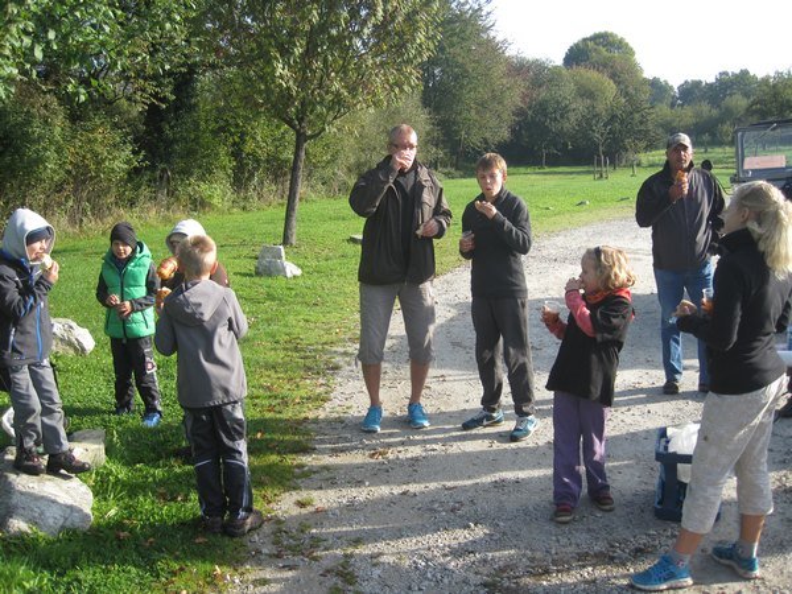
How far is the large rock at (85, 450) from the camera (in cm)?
478.5
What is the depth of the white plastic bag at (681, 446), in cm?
424.6
